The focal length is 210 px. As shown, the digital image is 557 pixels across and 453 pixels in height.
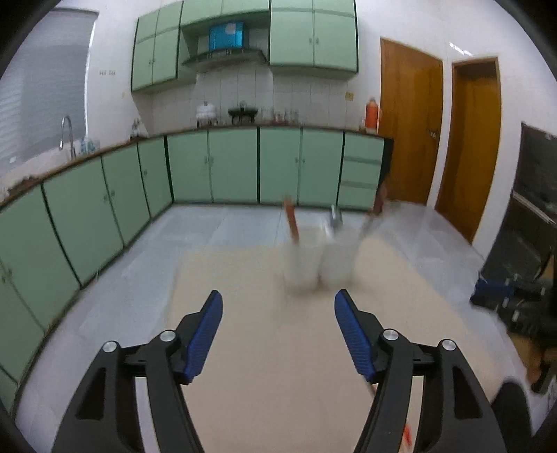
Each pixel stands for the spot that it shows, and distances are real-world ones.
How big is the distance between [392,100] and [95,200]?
280.0 cm

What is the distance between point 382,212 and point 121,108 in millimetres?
2943

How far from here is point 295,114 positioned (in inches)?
63.85

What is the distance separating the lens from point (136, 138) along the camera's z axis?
1378 mm

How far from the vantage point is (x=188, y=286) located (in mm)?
404

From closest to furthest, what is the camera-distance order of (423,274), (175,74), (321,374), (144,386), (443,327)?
(321,374) < (443,327) < (144,386) < (423,274) < (175,74)

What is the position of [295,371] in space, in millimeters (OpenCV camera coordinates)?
(25, 193, 263)

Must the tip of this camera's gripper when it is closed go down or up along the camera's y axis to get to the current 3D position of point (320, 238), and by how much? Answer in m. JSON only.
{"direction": "up", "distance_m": 0.032}

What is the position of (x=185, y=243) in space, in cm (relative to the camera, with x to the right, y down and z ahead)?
(-67.5, 4.6, 145.2)

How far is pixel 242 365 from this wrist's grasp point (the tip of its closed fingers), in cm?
21.2

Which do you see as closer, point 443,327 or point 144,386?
point 443,327

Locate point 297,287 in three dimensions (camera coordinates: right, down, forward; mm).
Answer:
(38, 98, 405)

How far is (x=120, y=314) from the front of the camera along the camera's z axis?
84.4 cm

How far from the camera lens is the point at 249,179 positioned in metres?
1.862

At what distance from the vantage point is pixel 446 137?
1714 millimetres

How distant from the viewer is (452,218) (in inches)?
76.07

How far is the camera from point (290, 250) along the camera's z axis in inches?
14.36

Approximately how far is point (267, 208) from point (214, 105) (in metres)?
1.319

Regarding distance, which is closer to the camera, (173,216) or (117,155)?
(117,155)

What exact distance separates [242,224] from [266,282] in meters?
1.319

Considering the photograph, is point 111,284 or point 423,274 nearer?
point 111,284

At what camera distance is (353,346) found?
0.083m

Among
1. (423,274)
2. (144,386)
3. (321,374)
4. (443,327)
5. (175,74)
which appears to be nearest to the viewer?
(321,374)

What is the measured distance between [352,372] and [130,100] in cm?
271.5

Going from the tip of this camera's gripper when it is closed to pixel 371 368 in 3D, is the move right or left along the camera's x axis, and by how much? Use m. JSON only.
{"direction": "right", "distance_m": 0.034}

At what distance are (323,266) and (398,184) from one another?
237.6cm

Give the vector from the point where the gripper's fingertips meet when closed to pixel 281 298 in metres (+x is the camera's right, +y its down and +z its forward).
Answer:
(0.007, 0.081, 0.260)
